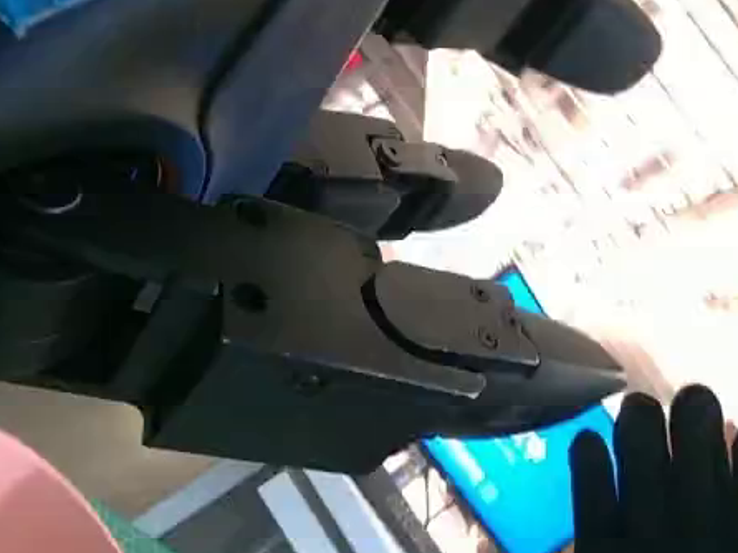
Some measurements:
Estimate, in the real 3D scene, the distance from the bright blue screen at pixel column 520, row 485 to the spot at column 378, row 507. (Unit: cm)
27.3 cm
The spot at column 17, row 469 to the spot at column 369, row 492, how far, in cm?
87.9 cm
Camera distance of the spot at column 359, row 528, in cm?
107.6 cm
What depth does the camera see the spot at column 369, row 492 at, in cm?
113.2 cm
